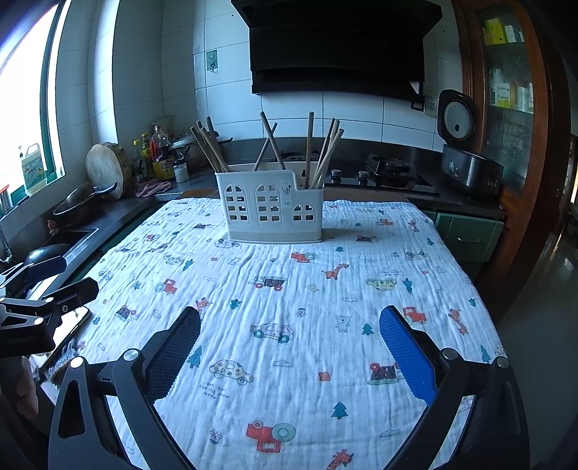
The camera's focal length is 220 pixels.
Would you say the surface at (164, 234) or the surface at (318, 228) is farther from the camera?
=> the surface at (164, 234)
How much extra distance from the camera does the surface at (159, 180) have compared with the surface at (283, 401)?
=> approx. 28.3 inches
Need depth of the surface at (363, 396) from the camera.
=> approx. 7.2 inches
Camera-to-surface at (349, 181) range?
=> approx. 32.2 inches
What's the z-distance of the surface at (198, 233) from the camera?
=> approx. 19.1 inches
